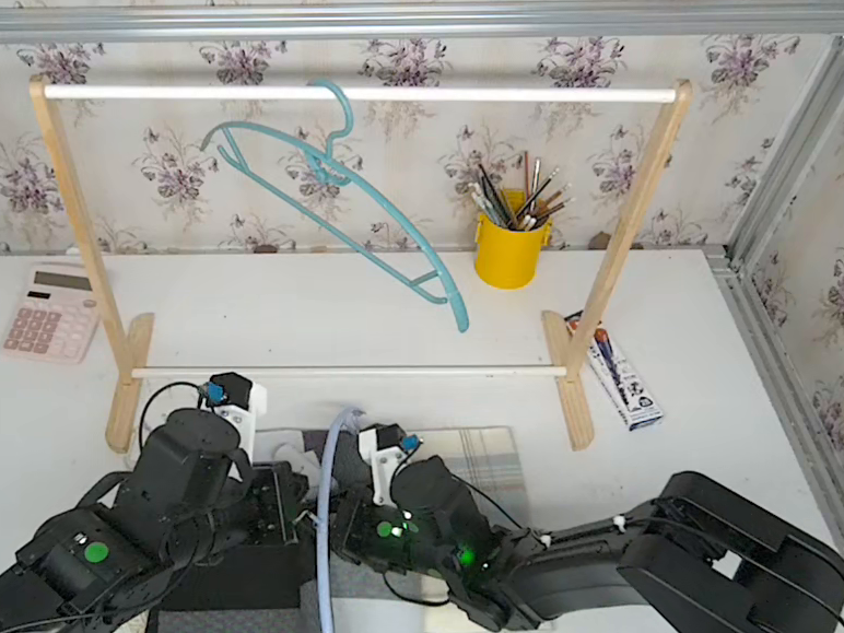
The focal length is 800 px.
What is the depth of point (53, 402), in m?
1.07
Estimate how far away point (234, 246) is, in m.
1.27
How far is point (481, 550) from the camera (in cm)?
73.3
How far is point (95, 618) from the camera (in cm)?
51.7
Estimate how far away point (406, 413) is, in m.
1.03
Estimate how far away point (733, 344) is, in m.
1.13
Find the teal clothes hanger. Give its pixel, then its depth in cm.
(418, 285), 81.9 cm
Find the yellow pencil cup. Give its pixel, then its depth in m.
(507, 258), 1.167 m
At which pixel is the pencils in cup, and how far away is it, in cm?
(539, 199), 114.1 cm
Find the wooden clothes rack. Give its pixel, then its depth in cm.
(566, 348), 110.4 cm
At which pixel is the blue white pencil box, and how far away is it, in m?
(636, 405), 1.045 m
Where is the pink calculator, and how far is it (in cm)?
(53, 315), 112.9 cm
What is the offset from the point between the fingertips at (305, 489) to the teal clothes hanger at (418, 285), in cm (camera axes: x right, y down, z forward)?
11.3, -19.7, 5.5
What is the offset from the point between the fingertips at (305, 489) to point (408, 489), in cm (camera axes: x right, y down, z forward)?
9.4, -0.9, -4.3
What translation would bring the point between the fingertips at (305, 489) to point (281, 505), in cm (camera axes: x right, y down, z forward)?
-1.6, -0.9, -10.8
